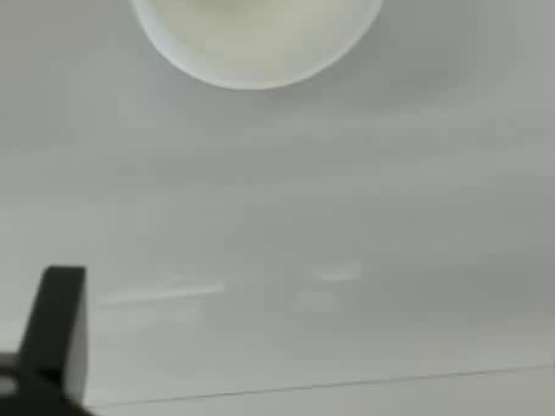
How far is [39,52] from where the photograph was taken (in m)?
0.443

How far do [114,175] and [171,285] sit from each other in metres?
0.092

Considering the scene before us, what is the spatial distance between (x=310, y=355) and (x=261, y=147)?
0.571 ft

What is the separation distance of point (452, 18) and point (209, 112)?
0.132 m

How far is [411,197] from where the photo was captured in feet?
1.749

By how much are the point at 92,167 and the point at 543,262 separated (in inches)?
11.17

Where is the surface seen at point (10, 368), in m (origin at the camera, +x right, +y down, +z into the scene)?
(-0.036, 0.022, 0.117)

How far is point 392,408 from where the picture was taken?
0.631m

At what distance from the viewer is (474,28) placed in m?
0.470

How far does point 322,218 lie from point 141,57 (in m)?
0.151

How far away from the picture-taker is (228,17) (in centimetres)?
40.6

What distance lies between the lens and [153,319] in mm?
569

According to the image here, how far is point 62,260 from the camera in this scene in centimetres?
53.1

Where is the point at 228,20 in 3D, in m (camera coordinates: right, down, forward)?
(-0.023, -0.086, 0.404)

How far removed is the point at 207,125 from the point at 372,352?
0.706 feet

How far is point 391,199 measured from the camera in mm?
532

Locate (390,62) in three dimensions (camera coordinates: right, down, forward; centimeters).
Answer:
(5.7, -7.6, 47.5)

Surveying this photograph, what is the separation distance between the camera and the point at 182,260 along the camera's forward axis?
54.2 cm
